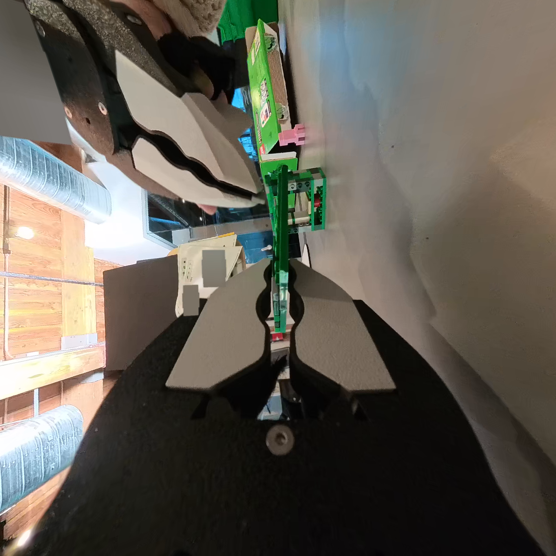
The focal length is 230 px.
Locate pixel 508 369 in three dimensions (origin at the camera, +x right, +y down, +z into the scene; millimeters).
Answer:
(62, 24, 62)

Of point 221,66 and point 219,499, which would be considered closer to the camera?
point 219,499

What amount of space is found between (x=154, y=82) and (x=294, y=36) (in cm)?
34.1

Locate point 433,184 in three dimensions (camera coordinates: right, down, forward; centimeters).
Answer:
(5.5, -3.3, 8.3)

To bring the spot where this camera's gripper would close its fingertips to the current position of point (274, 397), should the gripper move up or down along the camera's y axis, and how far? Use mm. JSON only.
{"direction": "down", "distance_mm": 1730}

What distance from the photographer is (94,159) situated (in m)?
2.92

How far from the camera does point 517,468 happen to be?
6.3 cm

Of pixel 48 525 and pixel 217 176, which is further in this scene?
pixel 217 176

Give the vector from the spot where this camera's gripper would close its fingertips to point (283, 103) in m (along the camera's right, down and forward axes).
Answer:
(0.010, -0.287, 0.251)

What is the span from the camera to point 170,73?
0.11 metres

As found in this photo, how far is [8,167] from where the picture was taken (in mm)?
1827

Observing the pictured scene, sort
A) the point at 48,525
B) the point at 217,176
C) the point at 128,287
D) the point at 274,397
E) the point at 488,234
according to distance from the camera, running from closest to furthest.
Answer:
1. the point at 48,525
2. the point at 488,234
3. the point at 217,176
4. the point at 128,287
5. the point at 274,397

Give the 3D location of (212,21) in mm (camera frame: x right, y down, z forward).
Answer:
(-53, -208, 189)

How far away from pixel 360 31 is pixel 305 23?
0.19 m

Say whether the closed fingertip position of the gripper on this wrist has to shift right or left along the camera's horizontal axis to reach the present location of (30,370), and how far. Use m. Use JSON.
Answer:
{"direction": "left", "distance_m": 1.964}

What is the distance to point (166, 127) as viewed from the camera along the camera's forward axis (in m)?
0.13

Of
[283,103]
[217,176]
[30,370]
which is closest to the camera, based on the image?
[217,176]

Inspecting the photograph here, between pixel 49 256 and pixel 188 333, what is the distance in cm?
371.0

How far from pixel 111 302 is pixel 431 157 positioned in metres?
0.80

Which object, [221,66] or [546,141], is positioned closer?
[546,141]

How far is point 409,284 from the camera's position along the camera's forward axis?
0.354 ft

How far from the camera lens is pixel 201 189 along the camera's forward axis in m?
0.14

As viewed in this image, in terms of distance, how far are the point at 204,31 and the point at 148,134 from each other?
12.8 cm

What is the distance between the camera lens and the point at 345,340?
7.8 centimetres

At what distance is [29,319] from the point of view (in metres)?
2.40

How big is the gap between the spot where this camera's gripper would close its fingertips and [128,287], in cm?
66.0

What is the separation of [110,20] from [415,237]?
16.8 centimetres
